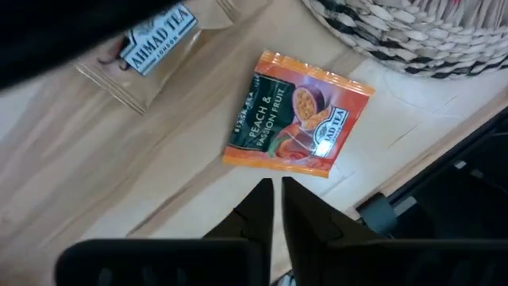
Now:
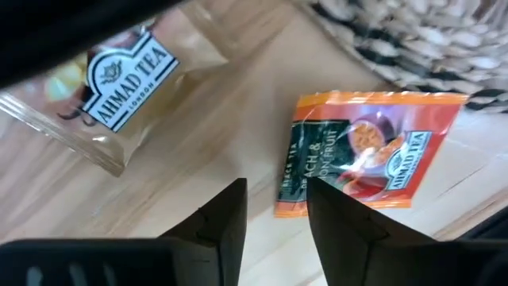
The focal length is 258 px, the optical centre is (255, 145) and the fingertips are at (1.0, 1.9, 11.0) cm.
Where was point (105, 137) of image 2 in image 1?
[134, 80]
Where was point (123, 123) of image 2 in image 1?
[150, 69]
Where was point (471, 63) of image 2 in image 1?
[408, 35]
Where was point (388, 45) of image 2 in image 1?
[349, 18]
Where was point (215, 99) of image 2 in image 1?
[221, 53]
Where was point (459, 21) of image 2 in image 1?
[399, 2]
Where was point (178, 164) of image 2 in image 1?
[187, 110]
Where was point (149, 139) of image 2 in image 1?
[167, 86]
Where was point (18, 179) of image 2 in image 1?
[57, 118]
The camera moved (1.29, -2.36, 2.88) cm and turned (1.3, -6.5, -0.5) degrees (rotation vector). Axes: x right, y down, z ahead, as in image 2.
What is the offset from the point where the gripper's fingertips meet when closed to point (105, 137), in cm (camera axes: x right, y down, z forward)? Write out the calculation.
Match in image 1: (134, 80)
Lens distortion: small
With the camera's turn undone = (134, 80) rotated by (-1.3, 6.5, 0.5) degrees = (169, 88)
Shift in x = 169 - 105 = 64 px
Pixels from centre = 169 - 255 = -86 px
Depth = (focal length · move right - pixels from centre · move ahead) / shift = (258 · 1.29 - (-86) · 2.88) / 64 = (332.82 - (-247.68)) / 64 = 580.5 / 64 = 9.1 cm
Right of the camera = (x - centre x) · depth / focal length = (105 - 255) · 9.1 / 258 = -5.3 cm
Down from the camera = (y - centre y) · depth / focal length = (137 - 145) · 9.1 / 258 = -0.3 cm
From the fingertips = (right, down, depth) - fingertips = (-5.3, -0.3, 9.1) - (1.0, 1.9, 11.0) = (-6.3, -2.2, -1.9) cm
Between the fingers? no
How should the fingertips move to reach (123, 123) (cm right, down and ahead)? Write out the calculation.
Match in image 1: (150, 69)
Lens distortion: small
With the camera's turn undone = (150, 69) rotated by (-1.3, 6.5, 0.5) degrees = (184, 77)
Shift in x = 184 - 123 = 61 px
Pixels from centre = 184 - 255 = -71 px
Depth = (focal length · move right - pixels from centre · move ahead) / shift = (258 · 1.29 - (-71) · 2.88) / 61 = (332.82 - (-204.48)) / 61 = 537.3 / 61 = 8.8 cm
Right of the camera = (x - centre x) · depth / focal length = (123 - 255) · 8.8 / 258 = -4.5 cm
Down from the camera = (y - centre y) · depth / focal length = (123 - 145) · 8.8 / 258 = -0.8 cm
From the fingertips = (right, down, depth) - fingertips = (-4.5, -0.8, 8.8) - (1.0, 1.9, 11.0) = (-5.5, -2.7, -2.2) cm
Between the fingers? no
